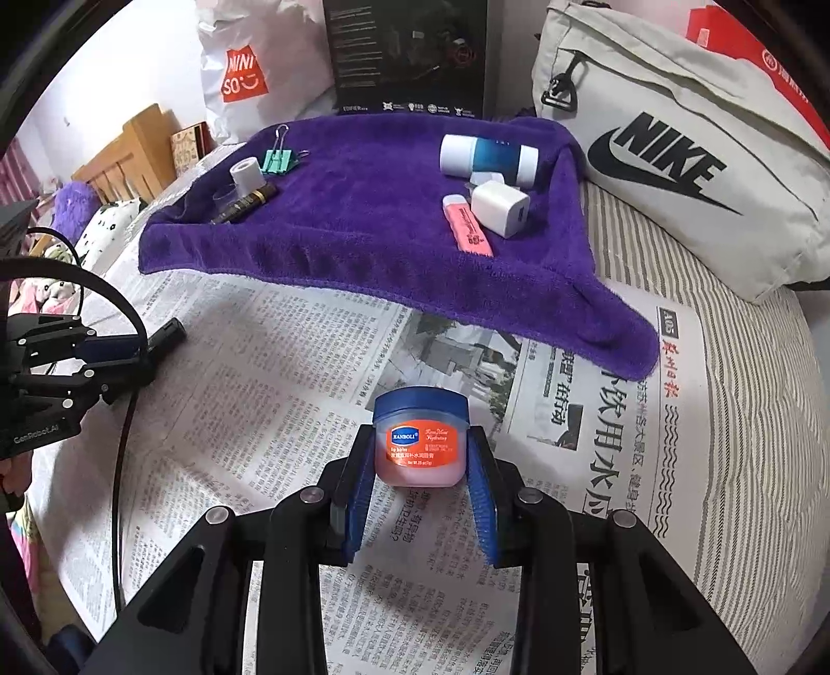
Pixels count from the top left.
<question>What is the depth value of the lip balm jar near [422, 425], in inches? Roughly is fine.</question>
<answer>Around 4 inches.</answer>
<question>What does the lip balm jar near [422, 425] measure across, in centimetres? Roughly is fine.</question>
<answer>Around 3 centimetres across.</answer>
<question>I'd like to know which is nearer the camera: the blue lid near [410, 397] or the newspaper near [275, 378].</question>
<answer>The blue lid, I think.</answer>
